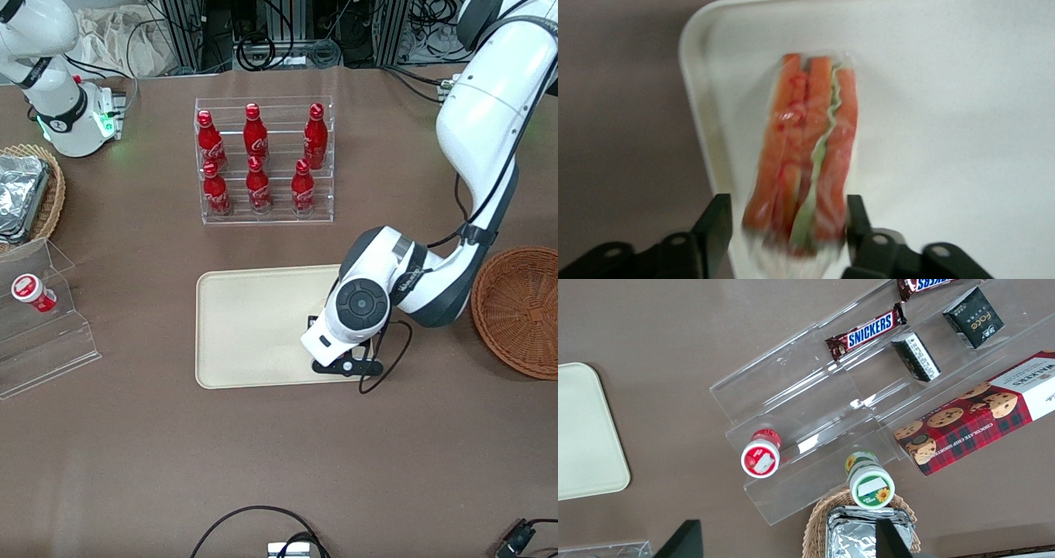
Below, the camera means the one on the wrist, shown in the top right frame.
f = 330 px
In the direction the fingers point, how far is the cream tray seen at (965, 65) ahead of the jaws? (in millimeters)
62 mm more.
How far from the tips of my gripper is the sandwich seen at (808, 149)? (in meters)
I'd put it at 0.036 m.
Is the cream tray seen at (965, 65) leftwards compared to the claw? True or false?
false
